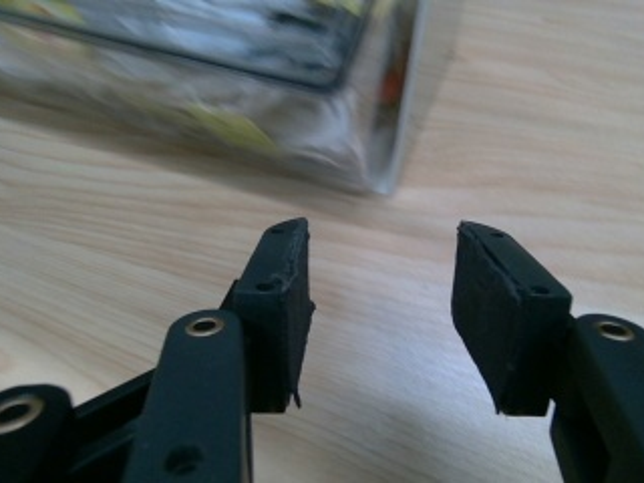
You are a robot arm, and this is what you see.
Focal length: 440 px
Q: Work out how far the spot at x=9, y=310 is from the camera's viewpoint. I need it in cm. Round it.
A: 16 centimeters
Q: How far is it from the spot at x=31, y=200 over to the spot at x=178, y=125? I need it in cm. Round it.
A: 7 centimeters
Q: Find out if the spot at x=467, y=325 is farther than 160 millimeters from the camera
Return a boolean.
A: false
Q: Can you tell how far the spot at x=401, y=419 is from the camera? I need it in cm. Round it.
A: 13 centimeters
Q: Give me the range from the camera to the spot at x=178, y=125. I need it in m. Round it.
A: 0.18 meters
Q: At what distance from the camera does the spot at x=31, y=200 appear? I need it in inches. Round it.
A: 8 inches
